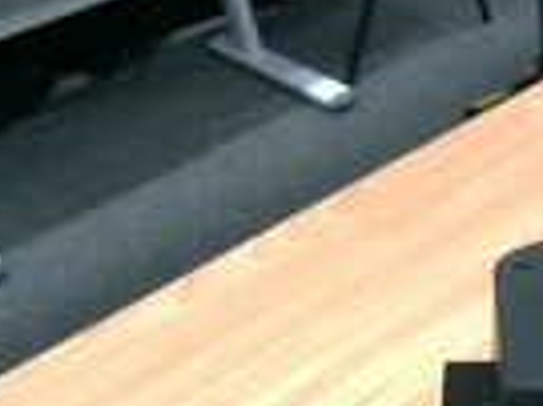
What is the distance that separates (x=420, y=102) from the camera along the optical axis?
191.6 cm

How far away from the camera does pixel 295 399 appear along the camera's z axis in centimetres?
35.4

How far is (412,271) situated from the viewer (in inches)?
15.94

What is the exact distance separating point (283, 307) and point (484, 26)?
1895 millimetres

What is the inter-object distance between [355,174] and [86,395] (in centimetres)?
137.3

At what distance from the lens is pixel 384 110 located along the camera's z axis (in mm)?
1924

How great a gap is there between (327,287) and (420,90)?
5.269 ft

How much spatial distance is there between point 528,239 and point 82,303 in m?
1.256

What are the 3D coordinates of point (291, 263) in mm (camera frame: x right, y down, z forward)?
(11, 29, 432)

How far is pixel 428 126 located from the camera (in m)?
1.827

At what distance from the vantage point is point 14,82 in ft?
7.235

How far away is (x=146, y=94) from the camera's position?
7.186ft

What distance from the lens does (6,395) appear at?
39.9cm

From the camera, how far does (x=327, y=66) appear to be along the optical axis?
2.111 meters

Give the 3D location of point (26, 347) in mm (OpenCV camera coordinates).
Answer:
(-379, 236, 1517)

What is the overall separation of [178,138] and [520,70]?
76.2cm

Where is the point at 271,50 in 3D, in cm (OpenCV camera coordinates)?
(1.2, -35.4, 216.9)

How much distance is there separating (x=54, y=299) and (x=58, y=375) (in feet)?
4.060
